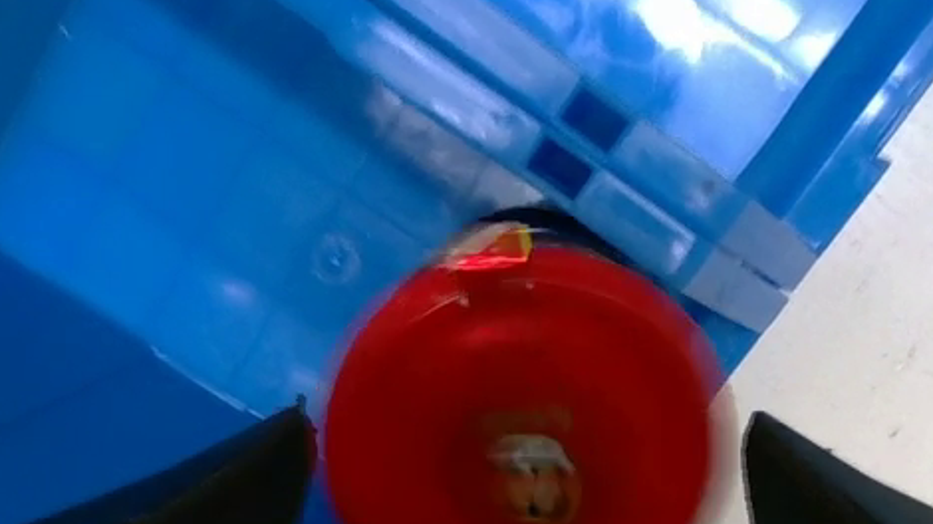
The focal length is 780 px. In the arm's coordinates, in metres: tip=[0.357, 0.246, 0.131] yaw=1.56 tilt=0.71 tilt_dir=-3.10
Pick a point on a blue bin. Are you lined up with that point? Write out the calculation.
Blue bin: at (229, 80)
Where the gripper would land if lowered straight down: (525, 425)
Offset right in the image: about -0.104 m
Offset up in the image: about 0.080 m
Image right, in the arm's axes = (cos(yaw), sin(yaw)) = (cos(1.56), sin(1.56)) = (0.011, 1.000)
Image up, in the arm's axes = (-sin(yaw), cos(yaw)) = (-1.000, 0.011)
Move = offset right * image right + offset up * image up = -0.104 * (0.011, 1.000) + 0.080 * (-1.000, 0.011) = (-0.081, -0.103) m
New position = tip + move = (0.357, 0.246) + (-0.081, -0.103) = (0.276, 0.143) m
Distance to move = sqrt((-0.081)^2 + (-0.103)^2) = 0.131 m
Lined up (within 0.02 m)? 0.131 >= 0.02, so no
